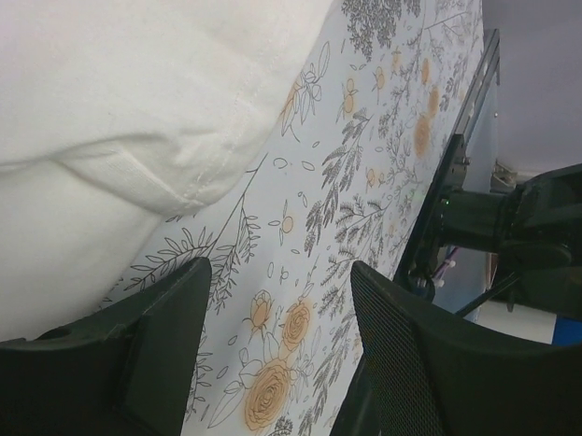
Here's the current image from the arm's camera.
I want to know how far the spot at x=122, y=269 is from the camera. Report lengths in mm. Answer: 117 mm
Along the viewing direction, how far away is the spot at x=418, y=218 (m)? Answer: 0.377 m
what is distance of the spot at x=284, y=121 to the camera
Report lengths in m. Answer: 0.181 m
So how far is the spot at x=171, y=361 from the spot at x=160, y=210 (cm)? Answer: 4.6 cm
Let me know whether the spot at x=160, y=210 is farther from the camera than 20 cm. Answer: no
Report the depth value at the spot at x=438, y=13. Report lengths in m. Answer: 0.331 m
